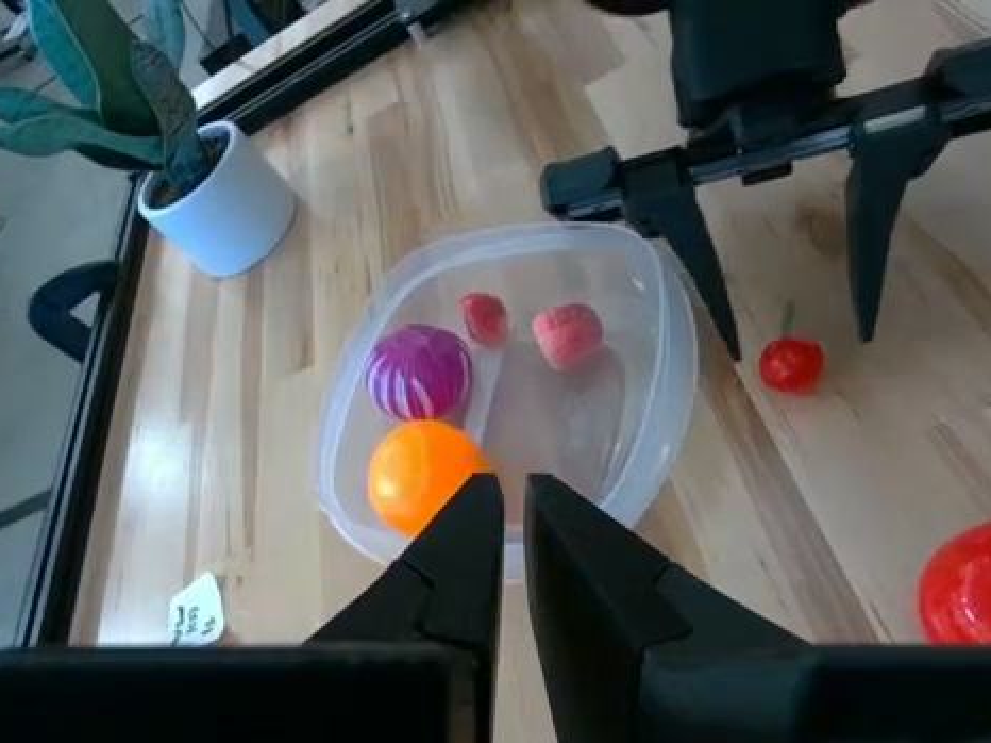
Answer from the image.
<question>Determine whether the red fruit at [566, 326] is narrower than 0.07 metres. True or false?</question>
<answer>true</answer>
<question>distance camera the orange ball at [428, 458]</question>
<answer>Roughly 0.301 metres from the viewpoint.</answer>
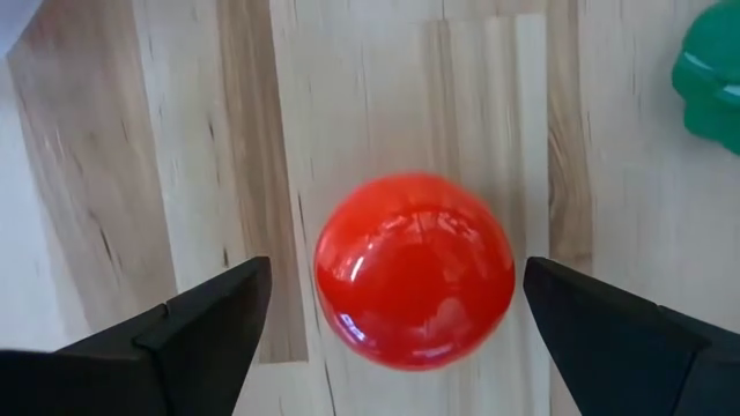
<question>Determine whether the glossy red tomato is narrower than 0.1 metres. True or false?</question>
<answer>true</answer>
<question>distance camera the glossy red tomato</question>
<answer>Roughly 0.091 metres from the viewpoint.</answer>
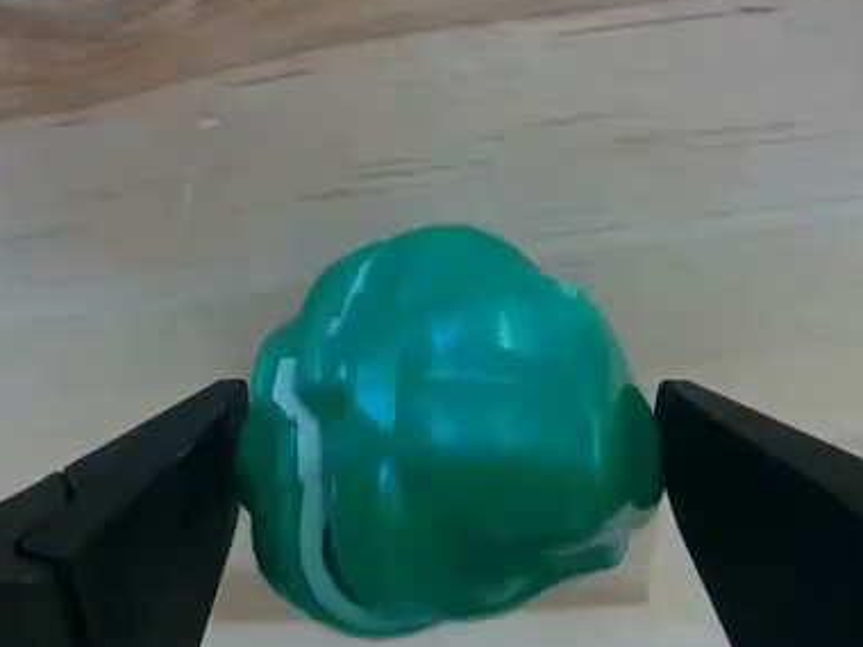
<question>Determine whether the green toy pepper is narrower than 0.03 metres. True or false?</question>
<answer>false</answer>
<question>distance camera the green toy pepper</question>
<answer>Roughly 0.083 metres from the viewpoint.</answer>
